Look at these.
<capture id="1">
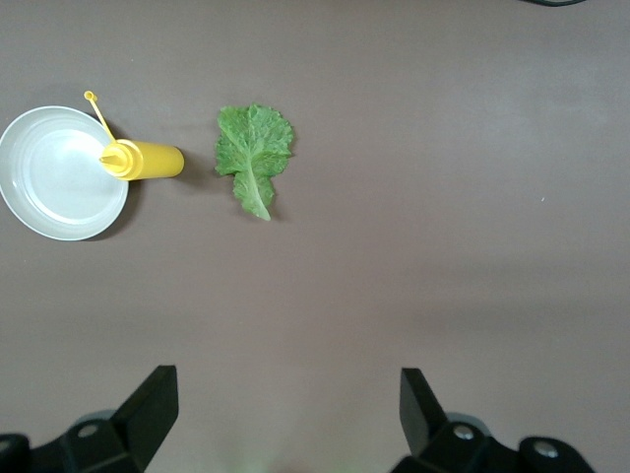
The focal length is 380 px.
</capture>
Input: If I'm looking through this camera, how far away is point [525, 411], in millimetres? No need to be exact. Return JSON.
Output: {"answer_mm": 637}
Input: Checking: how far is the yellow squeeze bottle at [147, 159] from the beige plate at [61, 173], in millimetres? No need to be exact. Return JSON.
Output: {"answer_mm": 221}
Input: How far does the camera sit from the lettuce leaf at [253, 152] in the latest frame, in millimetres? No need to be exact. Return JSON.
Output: {"answer_mm": 555}
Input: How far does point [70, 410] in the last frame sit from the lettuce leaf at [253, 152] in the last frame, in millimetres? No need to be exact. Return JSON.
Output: {"answer_mm": 550}
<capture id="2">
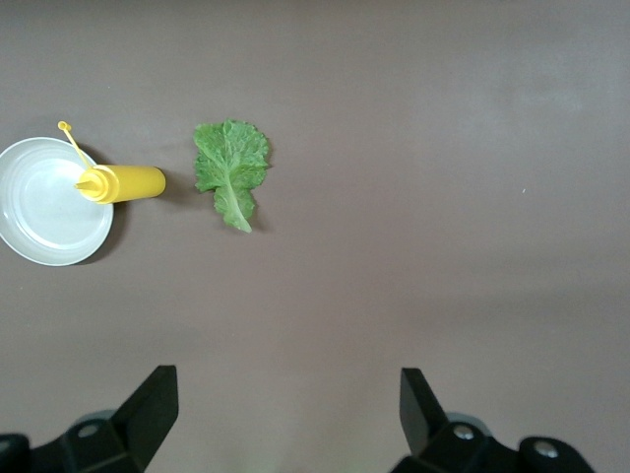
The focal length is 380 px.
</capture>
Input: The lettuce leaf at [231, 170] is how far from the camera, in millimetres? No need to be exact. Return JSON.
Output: {"answer_mm": 565}
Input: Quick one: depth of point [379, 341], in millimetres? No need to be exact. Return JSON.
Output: {"answer_mm": 620}
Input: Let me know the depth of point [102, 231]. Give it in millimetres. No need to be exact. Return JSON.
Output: {"answer_mm": 594}
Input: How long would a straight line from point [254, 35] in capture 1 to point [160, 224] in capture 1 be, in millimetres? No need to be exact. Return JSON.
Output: {"answer_mm": 317}
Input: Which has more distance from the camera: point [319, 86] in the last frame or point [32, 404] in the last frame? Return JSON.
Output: {"answer": "point [32, 404] in the last frame"}
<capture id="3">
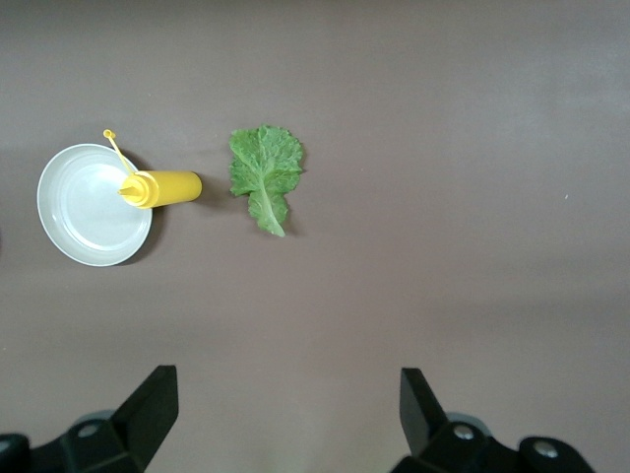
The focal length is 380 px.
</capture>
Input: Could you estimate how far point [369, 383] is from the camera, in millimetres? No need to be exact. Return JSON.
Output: {"answer_mm": 629}
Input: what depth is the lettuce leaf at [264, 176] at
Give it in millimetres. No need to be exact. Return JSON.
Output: {"answer_mm": 573}
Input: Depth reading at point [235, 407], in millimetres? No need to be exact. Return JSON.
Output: {"answer_mm": 665}
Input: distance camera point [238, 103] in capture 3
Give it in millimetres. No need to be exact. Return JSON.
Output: {"answer_mm": 583}
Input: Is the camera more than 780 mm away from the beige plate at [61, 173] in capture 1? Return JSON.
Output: {"answer": false}
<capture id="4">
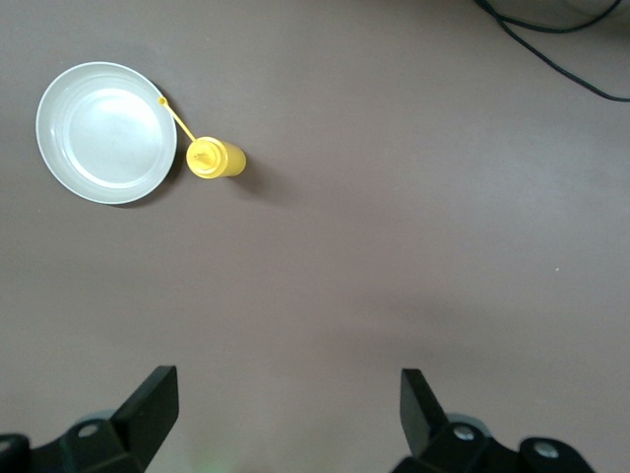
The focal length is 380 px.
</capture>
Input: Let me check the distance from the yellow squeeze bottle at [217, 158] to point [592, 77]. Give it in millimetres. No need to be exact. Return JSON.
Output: {"answer_mm": 568}
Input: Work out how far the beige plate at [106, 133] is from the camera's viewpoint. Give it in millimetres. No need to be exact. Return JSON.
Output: {"answer_mm": 561}
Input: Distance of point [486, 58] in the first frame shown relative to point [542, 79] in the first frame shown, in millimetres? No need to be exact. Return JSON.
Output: {"answer_mm": 87}
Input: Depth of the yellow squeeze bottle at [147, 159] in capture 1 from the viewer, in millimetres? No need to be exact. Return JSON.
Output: {"answer_mm": 465}
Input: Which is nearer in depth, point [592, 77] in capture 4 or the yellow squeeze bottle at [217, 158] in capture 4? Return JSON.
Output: {"answer": "yellow squeeze bottle at [217, 158] in capture 4"}
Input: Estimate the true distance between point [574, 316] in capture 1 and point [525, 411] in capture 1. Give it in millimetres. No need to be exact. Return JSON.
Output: {"answer_mm": 181}
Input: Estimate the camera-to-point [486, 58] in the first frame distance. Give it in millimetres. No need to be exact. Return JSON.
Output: {"answer_mm": 546}
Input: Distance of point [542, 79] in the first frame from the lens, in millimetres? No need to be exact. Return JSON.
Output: {"answer_mm": 549}
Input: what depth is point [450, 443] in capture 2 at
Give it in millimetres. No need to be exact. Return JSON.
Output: {"answer_mm": 100}
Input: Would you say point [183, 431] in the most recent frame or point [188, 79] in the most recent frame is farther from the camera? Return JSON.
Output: {"answer": "point [183, 431] in the most recent frame"}
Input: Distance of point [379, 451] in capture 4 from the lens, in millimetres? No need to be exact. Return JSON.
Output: {"answer_mm": 660}
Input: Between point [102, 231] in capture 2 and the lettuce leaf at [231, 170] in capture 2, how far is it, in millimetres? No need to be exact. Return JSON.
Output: {"answer_mm": 230}
